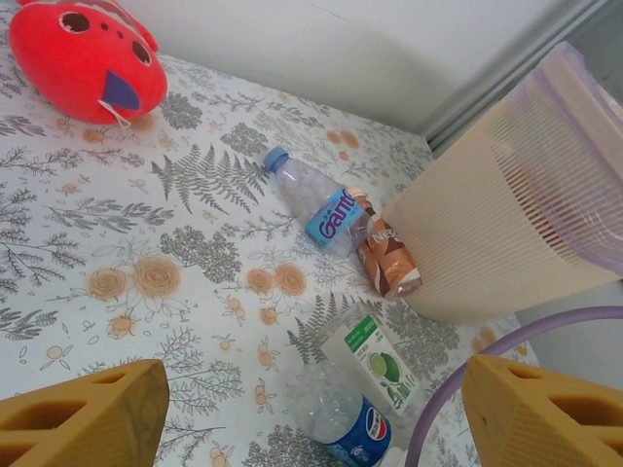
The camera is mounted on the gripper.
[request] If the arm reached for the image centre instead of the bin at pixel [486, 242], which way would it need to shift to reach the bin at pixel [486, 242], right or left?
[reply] Right
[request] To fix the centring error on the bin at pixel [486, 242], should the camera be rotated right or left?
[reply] Right
